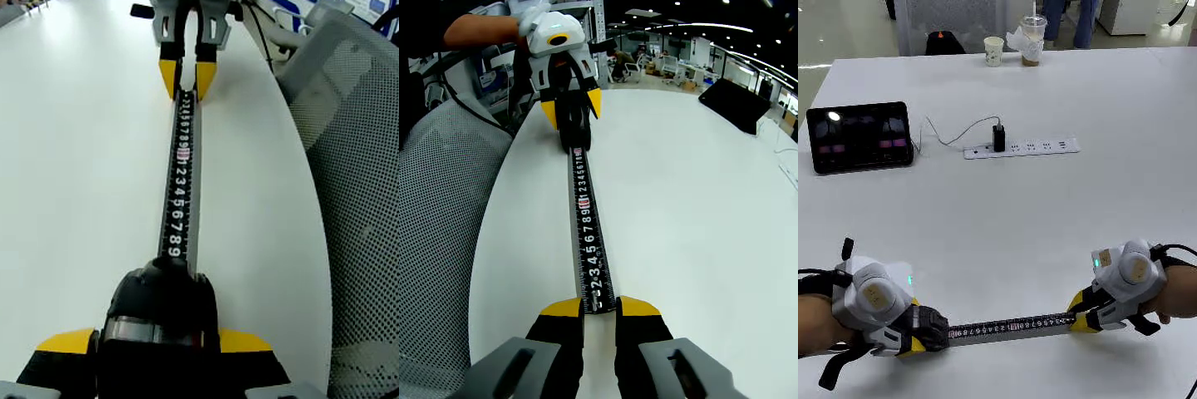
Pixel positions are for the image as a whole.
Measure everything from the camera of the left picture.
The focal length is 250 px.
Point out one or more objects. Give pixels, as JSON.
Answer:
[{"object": "black tape-measure case", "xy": [156, 335]}]

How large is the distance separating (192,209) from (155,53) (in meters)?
0.32

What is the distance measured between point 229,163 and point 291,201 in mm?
69

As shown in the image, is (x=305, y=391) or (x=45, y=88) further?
(x=45, y=88)

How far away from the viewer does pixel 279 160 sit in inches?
9.58

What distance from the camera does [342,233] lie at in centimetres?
21.3

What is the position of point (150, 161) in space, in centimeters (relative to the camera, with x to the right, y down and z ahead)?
(-4.6, -3.7, 22.9)

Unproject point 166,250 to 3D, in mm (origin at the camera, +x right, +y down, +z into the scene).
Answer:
(-24, 38, 179)

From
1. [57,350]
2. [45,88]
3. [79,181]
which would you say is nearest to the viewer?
[57,350]

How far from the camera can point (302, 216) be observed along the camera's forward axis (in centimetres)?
21.0

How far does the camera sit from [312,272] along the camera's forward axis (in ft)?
0.60

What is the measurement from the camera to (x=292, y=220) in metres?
0.21

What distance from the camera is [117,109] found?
0.27 metres

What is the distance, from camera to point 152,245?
7.24 inches

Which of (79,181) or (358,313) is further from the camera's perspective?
(79,181)

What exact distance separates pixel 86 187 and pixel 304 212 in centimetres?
20.3

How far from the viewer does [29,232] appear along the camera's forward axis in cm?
17.8

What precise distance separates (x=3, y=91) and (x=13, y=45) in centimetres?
38.8
